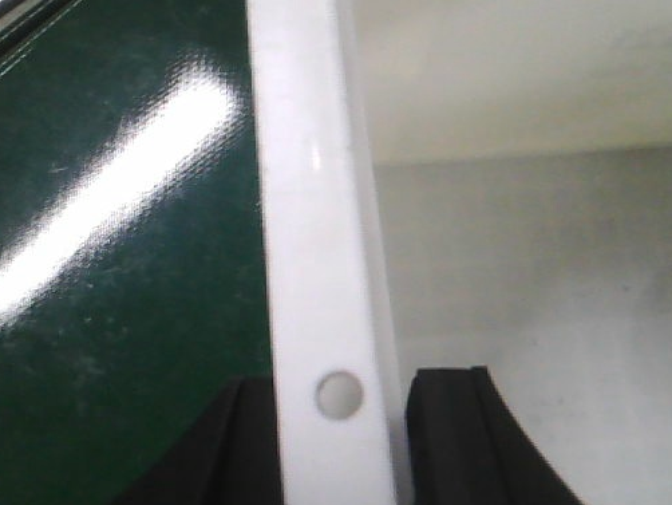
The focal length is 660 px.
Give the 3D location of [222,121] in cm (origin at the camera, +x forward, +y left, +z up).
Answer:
(34.5, 5.9, 6.8)

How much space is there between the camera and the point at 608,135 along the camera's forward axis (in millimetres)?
312

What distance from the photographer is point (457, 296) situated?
30.5 cm

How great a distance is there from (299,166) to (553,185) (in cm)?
24.5

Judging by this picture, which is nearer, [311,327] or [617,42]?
[311,327]

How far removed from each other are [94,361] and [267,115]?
236mm

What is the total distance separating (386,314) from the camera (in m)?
0.100

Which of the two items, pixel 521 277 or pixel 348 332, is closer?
pixel 348 332

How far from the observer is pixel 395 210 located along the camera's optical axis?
0.318 m

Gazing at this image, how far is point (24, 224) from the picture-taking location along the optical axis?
1.055 feet

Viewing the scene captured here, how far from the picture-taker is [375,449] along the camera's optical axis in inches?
3.31

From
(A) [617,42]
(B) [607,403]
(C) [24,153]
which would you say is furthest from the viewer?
(C) [24,153]

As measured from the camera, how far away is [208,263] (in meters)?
0.322

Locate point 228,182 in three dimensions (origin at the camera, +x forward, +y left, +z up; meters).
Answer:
(0.335, 0.055, 0.035)

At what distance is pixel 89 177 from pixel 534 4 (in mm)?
226

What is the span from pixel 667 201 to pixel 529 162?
68 millimetres

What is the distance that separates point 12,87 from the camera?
0.342 meters

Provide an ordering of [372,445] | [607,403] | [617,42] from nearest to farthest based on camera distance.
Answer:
[372,445]
[617,42]
[607,403]

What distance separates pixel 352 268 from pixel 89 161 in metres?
0.273

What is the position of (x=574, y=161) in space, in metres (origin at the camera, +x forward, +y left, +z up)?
(0.324, -0.117, 0.045)

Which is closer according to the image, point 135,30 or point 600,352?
point 600,352

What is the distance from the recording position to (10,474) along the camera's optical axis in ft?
0.948

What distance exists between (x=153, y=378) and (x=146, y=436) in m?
0.025
